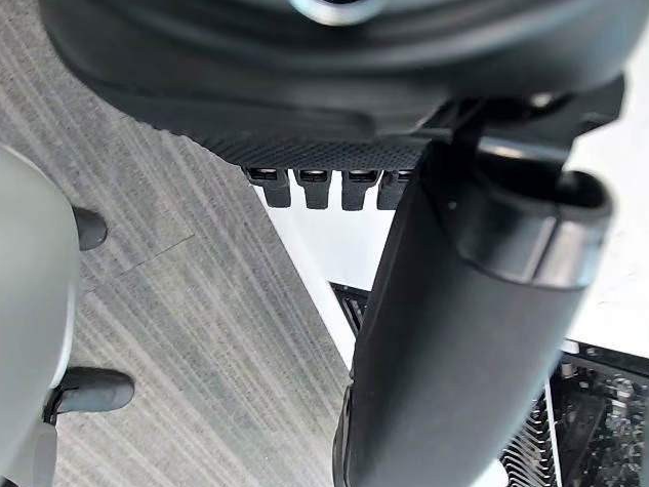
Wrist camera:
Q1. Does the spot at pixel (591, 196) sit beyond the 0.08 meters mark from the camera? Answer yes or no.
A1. no

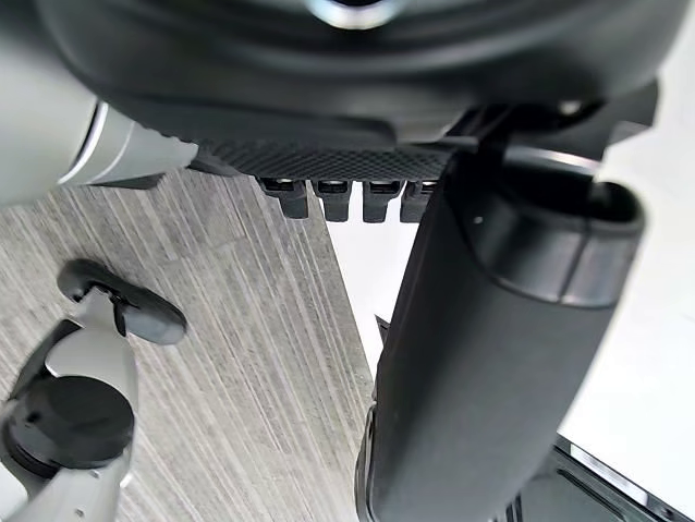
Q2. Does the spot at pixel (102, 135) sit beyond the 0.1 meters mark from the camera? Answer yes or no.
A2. yes

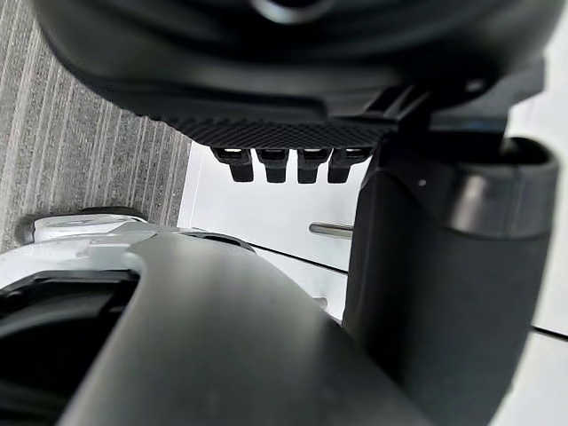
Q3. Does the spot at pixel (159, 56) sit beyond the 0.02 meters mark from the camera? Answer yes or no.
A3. yes

